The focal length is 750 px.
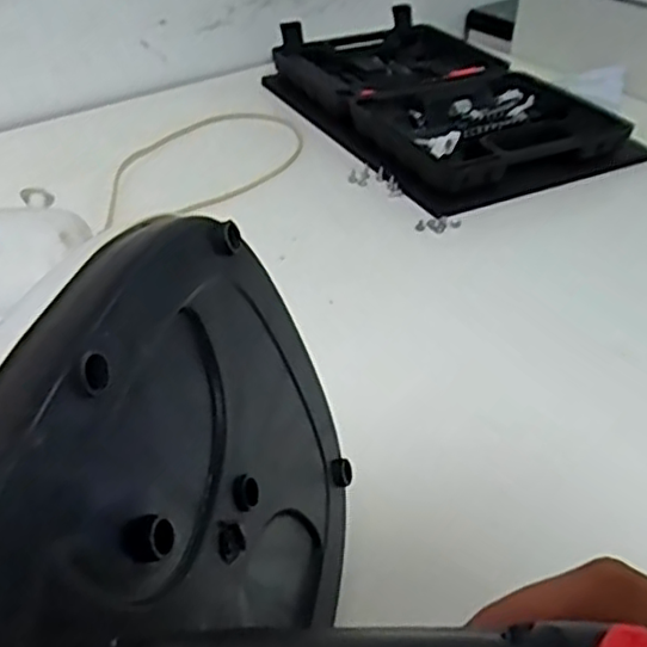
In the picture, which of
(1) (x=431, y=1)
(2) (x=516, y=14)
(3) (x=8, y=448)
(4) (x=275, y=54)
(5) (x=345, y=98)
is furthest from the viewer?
(1) (x=431, y=1)

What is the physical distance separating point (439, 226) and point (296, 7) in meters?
0.427

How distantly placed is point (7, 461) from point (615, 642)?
0.417ft

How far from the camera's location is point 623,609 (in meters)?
0.138

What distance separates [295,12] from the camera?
89.1cm

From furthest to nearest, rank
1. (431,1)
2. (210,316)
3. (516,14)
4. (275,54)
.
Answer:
(431,1) > (516,14) > (275,54) > (210,316)

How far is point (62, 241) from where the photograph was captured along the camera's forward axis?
16.10 inches

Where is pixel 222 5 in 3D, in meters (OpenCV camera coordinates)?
(-0.111, -0.350, 0.825)

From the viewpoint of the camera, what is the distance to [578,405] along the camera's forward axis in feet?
4.041

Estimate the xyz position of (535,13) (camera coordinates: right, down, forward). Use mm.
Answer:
(254, -371, 907)

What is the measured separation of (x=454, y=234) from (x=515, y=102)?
23.5 centimetres

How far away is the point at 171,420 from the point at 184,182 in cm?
45.2

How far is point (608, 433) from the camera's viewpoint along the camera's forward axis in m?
1.290

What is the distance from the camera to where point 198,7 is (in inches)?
31.70

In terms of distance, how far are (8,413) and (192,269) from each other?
0.096 m

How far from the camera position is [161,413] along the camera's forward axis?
0.750 feet

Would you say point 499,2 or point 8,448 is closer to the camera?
point 8,448

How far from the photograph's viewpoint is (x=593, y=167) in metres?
0.678

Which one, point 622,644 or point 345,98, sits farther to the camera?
point 345,98

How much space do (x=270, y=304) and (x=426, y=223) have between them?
1.060 ft

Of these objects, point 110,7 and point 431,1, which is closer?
point 110,7

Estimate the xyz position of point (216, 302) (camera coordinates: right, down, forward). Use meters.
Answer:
(-0.038, -0.007, 0.267)

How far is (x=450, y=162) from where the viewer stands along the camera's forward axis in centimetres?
63.0
